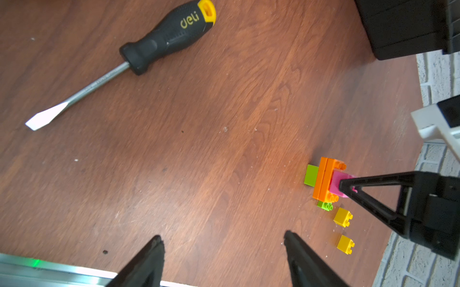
Operator: What left-right and up-down translation of the end effector aligns it with the screwdriver at (190,19), leaving depth alone in cm?
Robot: left by 3.0 / up by 11.6
Operator: Would the hand remain short of the screwdriver at (190,19) following a 4 centimetres forward move along its axis? True or false?
Robot: true
